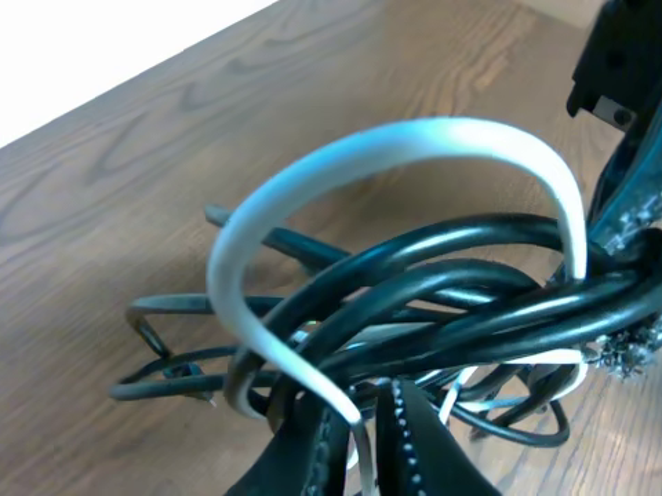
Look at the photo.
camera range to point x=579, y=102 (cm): 14.9
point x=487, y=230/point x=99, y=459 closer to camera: point x=487, y=230
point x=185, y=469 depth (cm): 33.1
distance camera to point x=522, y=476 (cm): 33.2
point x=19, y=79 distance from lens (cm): 47.6
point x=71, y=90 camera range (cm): 52.4
